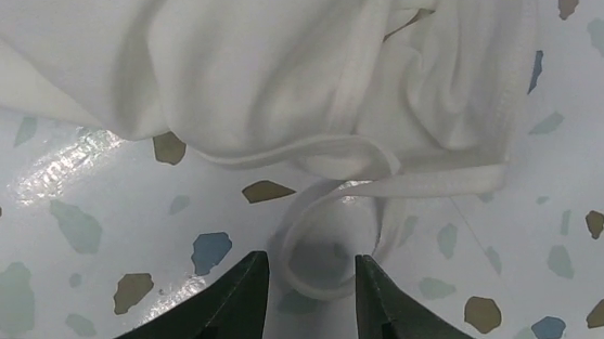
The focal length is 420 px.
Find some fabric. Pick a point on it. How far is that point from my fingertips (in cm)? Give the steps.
Where the fingertips would meet: pixel (310, 265), depth ≈ 14.8 cm
Fabric: pixel (364, 56), depth ≈ 12.3 cm
Ahead = object depth − fingertip depth = 12.3 − 14.8 = -2.5 cm
Right of the fingertips ≈ 1.7 cm
Down from the fingertips ≈ -6.5 cm
Distance = √(ahead² + right² + down²) = √((-2.5)² + 1.7² + (-6.5)²) = 7.2 cm
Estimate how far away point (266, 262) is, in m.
0.140
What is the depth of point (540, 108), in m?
0.162
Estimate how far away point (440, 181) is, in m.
0.149
